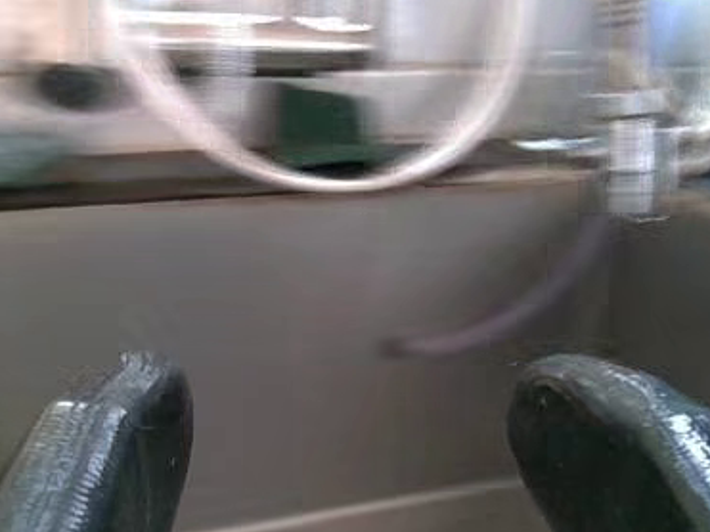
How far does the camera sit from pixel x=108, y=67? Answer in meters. 0.373 meters
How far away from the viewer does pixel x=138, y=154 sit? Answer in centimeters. 41.4 centimeters
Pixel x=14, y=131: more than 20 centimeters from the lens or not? Yes
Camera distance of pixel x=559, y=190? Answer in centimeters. 46.2 centimeters
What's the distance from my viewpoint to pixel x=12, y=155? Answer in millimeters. 368 millimeters
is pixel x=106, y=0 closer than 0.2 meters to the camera No
